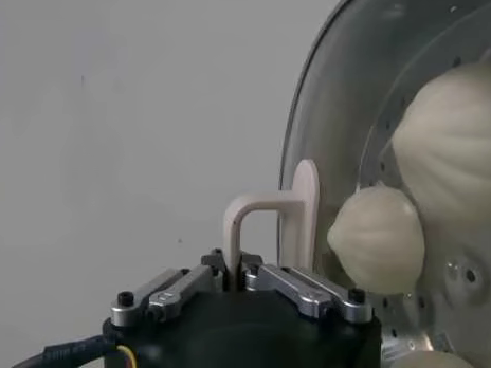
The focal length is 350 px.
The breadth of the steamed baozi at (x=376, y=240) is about 6.2 cm.
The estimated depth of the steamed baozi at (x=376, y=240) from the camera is 23.0 cm.
